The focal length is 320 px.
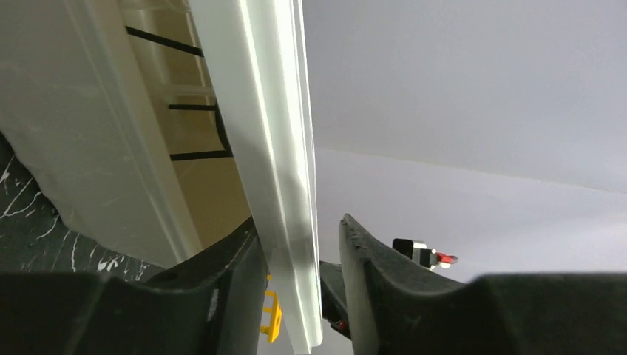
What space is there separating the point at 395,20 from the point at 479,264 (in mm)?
599

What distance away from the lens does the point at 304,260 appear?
12.7 centimetres

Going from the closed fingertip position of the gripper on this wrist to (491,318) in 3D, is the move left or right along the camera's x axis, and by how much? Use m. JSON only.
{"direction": "right", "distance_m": 0.024}

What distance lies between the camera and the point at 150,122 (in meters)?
0.139

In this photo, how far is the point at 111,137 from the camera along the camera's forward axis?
150mm

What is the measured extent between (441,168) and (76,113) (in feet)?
2.825

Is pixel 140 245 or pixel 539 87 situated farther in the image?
pixel 539 87

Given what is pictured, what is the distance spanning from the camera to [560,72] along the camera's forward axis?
1.887 ft

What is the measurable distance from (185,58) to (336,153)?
2.087 ft

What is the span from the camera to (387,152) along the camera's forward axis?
88.4 cm

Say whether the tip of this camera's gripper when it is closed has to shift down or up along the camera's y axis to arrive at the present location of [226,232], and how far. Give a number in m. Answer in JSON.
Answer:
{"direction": "down", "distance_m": 0.027}

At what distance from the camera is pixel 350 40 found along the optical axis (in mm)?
592

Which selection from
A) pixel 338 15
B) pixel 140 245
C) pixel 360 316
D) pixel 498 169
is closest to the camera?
pixel 360 316

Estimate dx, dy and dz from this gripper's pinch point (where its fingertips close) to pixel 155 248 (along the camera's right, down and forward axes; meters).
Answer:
(-0.097, 0.027, 0.058)

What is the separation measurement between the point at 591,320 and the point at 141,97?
14.7 cm

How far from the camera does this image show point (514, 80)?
604 mm

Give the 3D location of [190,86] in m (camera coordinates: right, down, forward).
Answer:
(-0.128, -0.102, 0.348)

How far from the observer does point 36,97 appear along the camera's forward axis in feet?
0.522

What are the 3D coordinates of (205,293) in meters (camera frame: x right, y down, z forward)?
(-0.021, 0.024, 0.067)

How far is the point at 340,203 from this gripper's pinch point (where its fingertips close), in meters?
0.735

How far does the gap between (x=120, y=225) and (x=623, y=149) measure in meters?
0.959

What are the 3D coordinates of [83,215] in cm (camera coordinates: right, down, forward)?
(-15.8, 2.5, 22.3)

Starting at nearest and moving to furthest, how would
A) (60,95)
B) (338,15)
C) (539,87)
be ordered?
(60,95) < (338,15) < (539,87)

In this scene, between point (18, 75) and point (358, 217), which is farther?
point (358, 217)

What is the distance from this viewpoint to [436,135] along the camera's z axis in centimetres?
78.0

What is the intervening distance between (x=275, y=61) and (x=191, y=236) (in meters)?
0.131

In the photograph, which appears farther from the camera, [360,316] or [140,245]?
[140,245]
